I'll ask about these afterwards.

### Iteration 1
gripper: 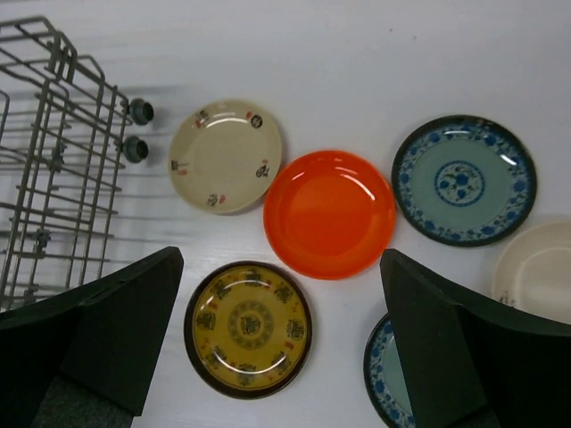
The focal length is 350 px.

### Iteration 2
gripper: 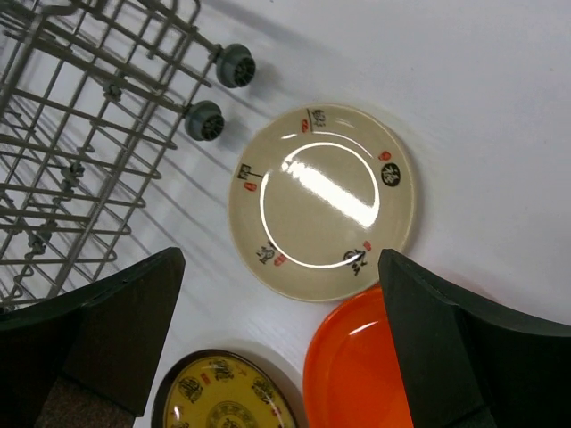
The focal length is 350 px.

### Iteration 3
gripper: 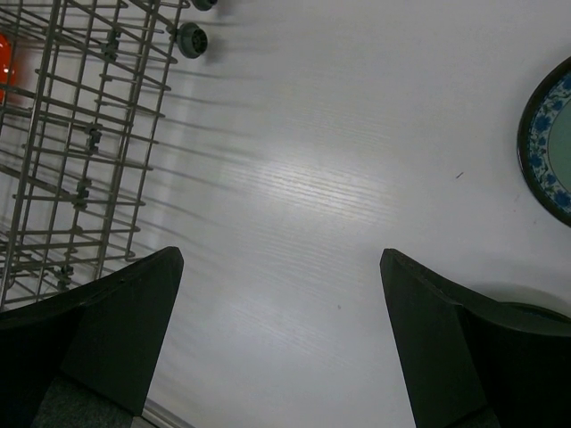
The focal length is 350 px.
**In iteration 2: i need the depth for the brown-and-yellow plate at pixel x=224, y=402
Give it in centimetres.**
Approx. 29.8cm

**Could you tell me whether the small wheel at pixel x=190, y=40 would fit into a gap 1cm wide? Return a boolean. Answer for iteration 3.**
False

